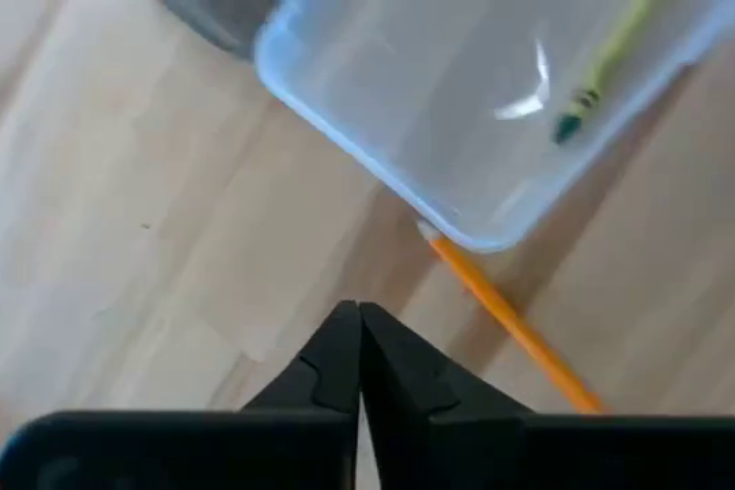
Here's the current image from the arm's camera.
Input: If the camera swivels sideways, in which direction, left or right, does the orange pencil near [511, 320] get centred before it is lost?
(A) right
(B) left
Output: A
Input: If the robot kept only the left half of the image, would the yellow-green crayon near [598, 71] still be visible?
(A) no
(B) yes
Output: A
